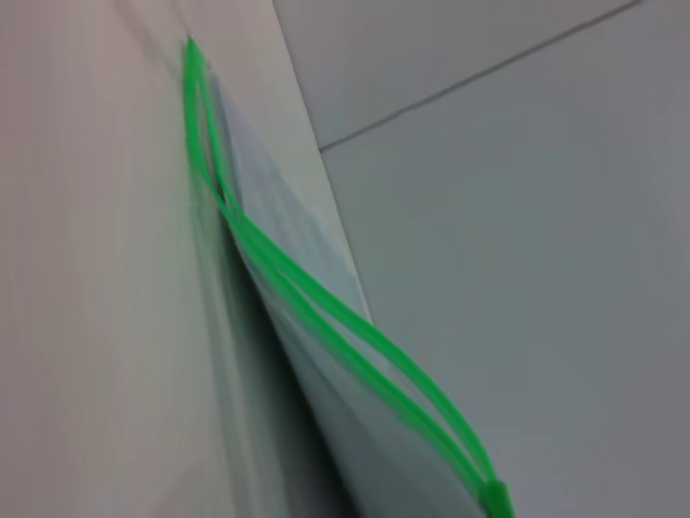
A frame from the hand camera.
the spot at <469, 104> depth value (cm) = 55.8
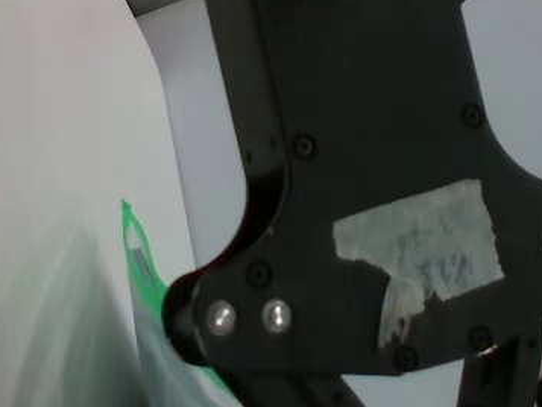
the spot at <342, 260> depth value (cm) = 16.2
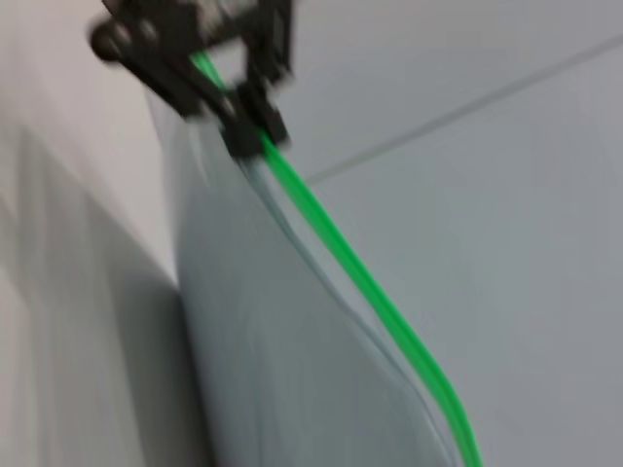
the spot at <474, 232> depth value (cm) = 45.7
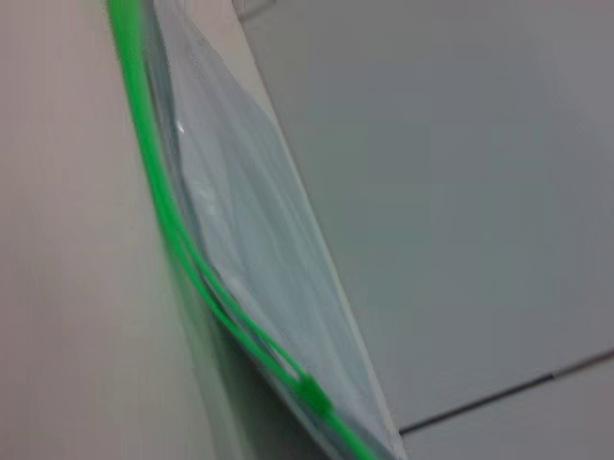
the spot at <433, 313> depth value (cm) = 52.6
